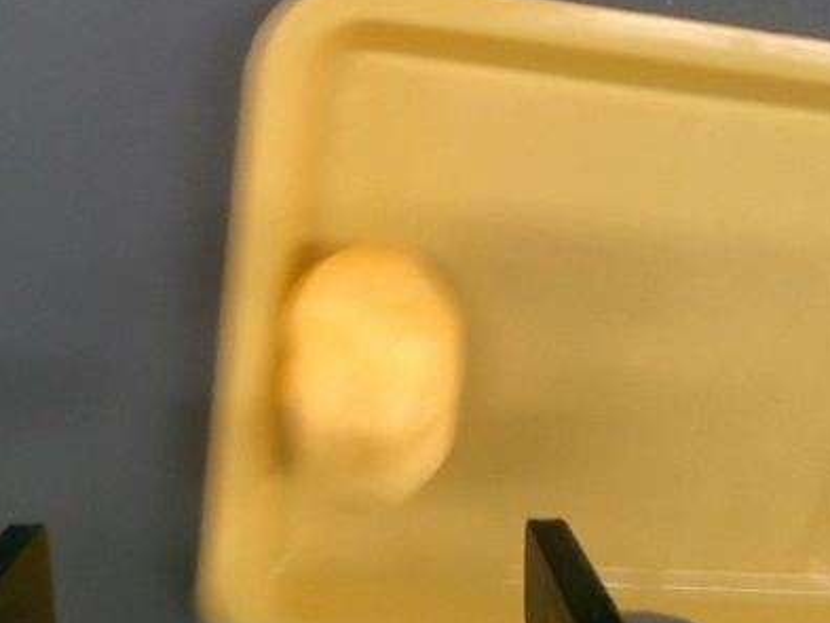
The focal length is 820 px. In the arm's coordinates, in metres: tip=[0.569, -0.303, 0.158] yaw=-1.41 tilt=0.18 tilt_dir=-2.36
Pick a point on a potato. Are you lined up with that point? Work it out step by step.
Potato: at (372, 372)
Where the gripper would land: (272, 350)
Gap right in the picture ≈ 0.032 m
Gap up in the picture ≈ 0.000 m
Picture right, in the arm's axes = (cos(yaw), sin(yaw)) = (cos(-1.41), sin(-1.41)) = (0.160, -0.987)
Picture up, in the arm's axes = (-sin(yaw), cos(yaw)) = (0.987, 0.160)
Move = gap right × picture right + gap up × picture up = 0.032 × (0.160, -0.987) + 0.000 × (0.987, 0.160) = (0.005, -0.032) m
Target = tip + move = (0.569, -0.303) + (0.005, -0.032) = (0.574, -0.335) m
Length of the move = √(0.005² + (-0.032)²) = 0.032 m
Lined up (within 0.02 m)? 0.032 ≥ 0.02, so no
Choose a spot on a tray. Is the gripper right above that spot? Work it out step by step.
Tray: at (717, 110)
Where the gripper would land: (272, 350)
Gap right in the picture ≈ 0.176 m
Gap up in the picture ≈ 0.080 m
Picture right, in the arm's axes = (cos(yaw), sin(yaw)) = (cos(-1.41), sin(-1.41)) = (0.160, -0.987)
Picture up, in the arm's axes = (-sin(yaw), cos(yaw)) = (0.987, 0.160)
Move = gap right × picture right + gap up × picture up = 0.176 × (0.160, -0.987) + 0.080 × (0.987, 0.160) = (0.107, -0.161) m
Target = tip + move = (0.569, -0.303) + (0.107, -0.161) = (0.676, -0.464) m
Length of the move = √(0.107² + (-0.161)²) = 0.193 m
Lined up (within 0.02 m)? 0.193 ≥ 0.02, so no
